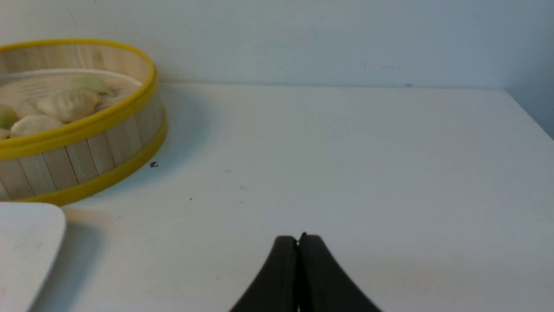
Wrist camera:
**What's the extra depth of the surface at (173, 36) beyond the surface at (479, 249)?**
8.5 inches

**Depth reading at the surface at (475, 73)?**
21.8 inches

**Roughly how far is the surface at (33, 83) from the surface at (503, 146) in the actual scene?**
23.0 inches

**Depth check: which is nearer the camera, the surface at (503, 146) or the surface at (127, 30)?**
The surface at (503, 146)

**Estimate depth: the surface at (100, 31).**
21.6 inches

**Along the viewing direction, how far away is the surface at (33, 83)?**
20.1 inches

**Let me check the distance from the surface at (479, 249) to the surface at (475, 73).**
12.4 inches

